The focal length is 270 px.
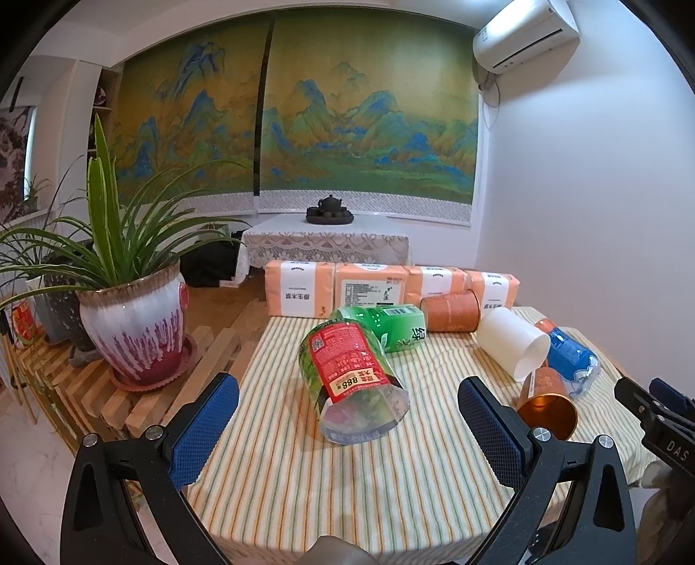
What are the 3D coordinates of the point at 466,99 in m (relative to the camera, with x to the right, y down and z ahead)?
(0.833, -1.391, 1.374)

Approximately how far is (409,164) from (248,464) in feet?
5.95

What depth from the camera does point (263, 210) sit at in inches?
67.08

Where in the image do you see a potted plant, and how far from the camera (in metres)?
(130,304), 0.211 metres

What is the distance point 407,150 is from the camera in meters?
1.56

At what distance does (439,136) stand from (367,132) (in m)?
0.49

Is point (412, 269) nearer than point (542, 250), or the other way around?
point (412, 269)

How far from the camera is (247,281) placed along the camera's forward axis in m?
1.31

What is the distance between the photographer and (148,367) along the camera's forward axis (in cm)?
25.2

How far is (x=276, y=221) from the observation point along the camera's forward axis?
1341 millimetres

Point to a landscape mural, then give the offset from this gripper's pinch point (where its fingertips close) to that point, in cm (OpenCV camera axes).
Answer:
[303, 113], offset (-29.8, -123.6, 131.8)

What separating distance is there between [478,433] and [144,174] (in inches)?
96.01

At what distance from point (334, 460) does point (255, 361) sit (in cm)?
17.5

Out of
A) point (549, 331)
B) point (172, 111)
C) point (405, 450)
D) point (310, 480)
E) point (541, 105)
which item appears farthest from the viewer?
point (172, 111)

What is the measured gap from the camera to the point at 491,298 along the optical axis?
17.15 inches

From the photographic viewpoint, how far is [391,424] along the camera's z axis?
228mm

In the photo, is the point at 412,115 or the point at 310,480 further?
the point at 412,115

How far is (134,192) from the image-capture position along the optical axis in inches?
61.23

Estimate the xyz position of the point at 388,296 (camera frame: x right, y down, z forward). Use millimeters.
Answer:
(63, 1, 431)
